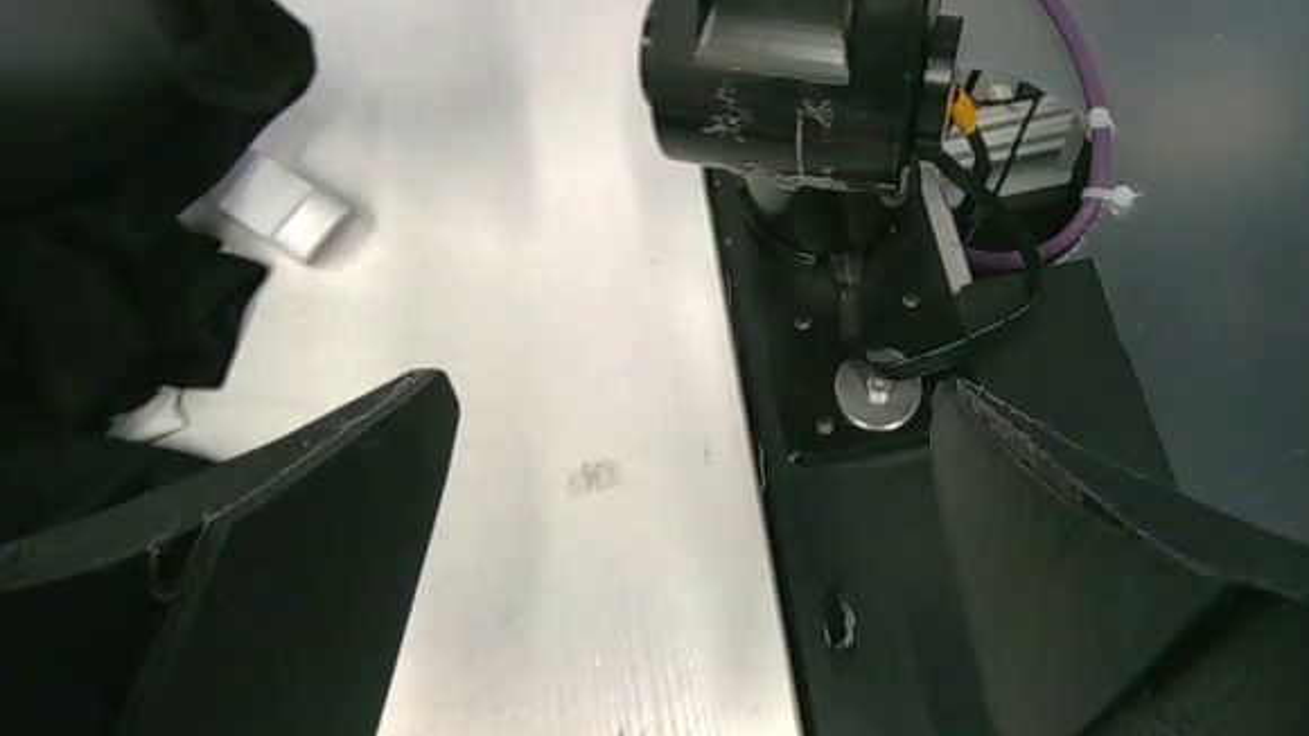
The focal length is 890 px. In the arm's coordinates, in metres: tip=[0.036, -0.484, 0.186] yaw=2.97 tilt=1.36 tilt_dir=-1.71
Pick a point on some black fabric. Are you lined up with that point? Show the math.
Black fabric: at (147, 62)
Spot straight below the gripper: (780, 572)
Error right in the picture ≈ -0.210 m
Error up in the picture ≈ 0.155 m
Picture right, in the arm's axes = (cos(yaw), sin(yaw)) = (cos(2.97), sin(2.97)) = (-0.985, 0.171)
Picture up, in the arm's axes = (-sin(yaw), cos(yaw)) = (-0.171, -0.985)
Move = error right × picture right + error up × picture up = -0.210 × (-0.985, 0.171) + 0.155 × (-0.171, -0.985) = (0.180, -0.189) m
Goal = tip + move = (0.036, -0.484) + (0.180, -0.189) = (0.216, -0.673) m
Distance to move = √(0.180² + (-0.189)²) = 0.261 m
Lined up (within 0.02 m)? 0.261 ≥ 0.02, so no
